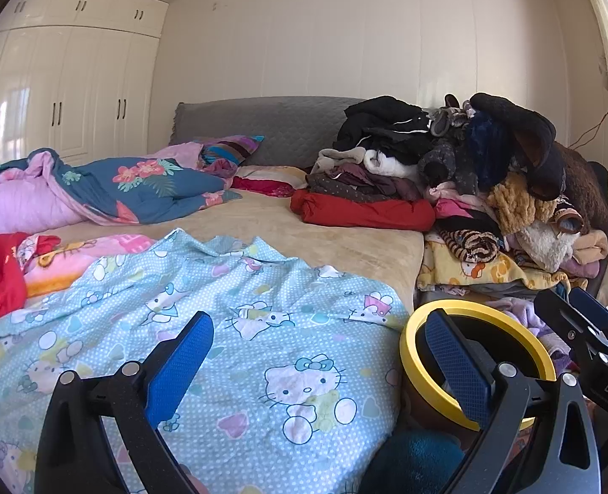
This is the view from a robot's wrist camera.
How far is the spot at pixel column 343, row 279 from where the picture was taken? 0.494 meters.
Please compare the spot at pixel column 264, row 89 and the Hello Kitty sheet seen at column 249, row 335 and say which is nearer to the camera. The Hello Kitty sheet seen at column 249, row 335.
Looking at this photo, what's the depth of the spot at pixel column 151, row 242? 0.582 meters.
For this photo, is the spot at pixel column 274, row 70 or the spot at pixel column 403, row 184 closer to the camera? The spot at pixel column 403, row 184.
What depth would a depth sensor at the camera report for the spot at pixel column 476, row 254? 0.786 meters.
